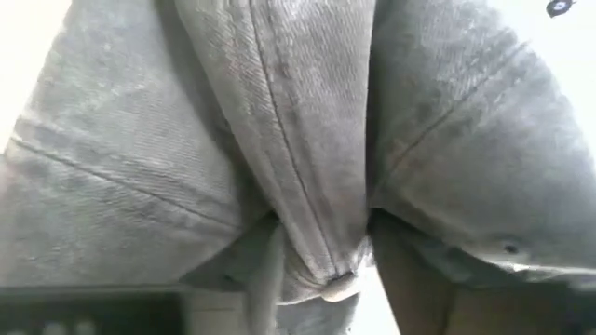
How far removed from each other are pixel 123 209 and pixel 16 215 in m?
0.028

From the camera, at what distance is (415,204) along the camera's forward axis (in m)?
0.087

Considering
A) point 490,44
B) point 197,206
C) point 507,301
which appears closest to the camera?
point 507,301

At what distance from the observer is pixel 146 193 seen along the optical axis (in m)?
0.086

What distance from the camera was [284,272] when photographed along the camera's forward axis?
103mm

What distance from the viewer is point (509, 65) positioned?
6.7 cm

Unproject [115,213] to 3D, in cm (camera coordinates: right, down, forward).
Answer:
(-5.5, 1.3, 8.7)

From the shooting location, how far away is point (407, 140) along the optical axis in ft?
0.261

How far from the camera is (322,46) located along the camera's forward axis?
2.86 inches

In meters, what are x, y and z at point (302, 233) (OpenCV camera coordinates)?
(-0.001, 0.021, 0.095)

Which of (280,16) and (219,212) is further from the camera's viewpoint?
(219,212)

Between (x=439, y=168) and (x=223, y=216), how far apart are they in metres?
0.064

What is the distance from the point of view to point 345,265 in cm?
10.7

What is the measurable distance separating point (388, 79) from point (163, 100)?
0.061 m

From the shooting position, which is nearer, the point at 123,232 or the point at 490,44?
the point at 490,44

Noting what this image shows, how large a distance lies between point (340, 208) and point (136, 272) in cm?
6.8

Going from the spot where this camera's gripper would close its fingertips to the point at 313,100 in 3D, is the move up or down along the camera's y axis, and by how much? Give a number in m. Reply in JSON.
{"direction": "up", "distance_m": 0.036}

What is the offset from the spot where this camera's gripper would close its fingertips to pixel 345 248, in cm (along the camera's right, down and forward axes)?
(0.4, 0.9, -0.7)

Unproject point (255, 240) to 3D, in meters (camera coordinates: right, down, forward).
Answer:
(-0.012, 0.018, 0.076)

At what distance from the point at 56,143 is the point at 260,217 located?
0.060 m

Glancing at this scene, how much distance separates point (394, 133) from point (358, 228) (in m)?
0.034

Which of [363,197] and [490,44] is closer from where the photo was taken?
[490,44]

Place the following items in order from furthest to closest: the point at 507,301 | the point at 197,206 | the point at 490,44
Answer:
the point at 197,206, the point at 490,44, the point at 507,301

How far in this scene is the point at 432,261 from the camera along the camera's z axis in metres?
0.067

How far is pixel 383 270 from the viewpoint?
92 millimetres

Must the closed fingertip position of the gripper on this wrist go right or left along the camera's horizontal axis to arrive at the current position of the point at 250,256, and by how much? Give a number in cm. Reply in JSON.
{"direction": "left", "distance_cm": 2.3}

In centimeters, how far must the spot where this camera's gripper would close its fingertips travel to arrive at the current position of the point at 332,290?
2.7
